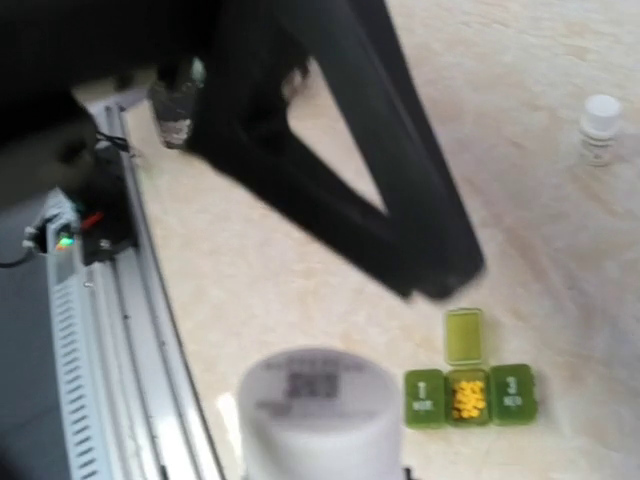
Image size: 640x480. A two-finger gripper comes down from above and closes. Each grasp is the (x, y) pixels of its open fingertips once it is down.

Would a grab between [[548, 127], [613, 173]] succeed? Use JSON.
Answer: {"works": false, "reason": "slips"}

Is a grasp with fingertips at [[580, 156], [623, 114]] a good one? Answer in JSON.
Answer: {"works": true}

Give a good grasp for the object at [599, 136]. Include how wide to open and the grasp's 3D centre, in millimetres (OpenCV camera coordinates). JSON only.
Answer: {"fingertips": [[567, 127], [629, 138]], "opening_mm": 55, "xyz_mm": [248, -94, 408]}

